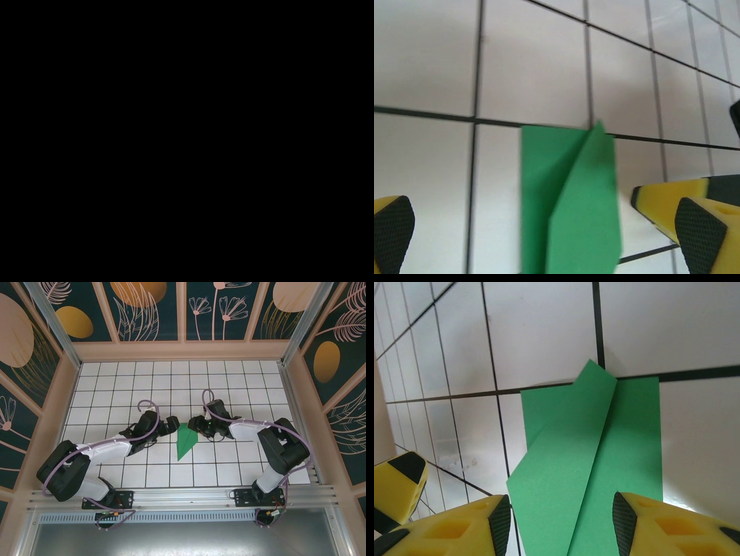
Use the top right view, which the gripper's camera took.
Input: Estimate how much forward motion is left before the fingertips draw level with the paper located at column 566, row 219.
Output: Around 0.070 m
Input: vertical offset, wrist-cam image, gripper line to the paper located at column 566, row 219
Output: Down: 0.083 m
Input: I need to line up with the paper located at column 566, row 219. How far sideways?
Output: Right: 0.016 m
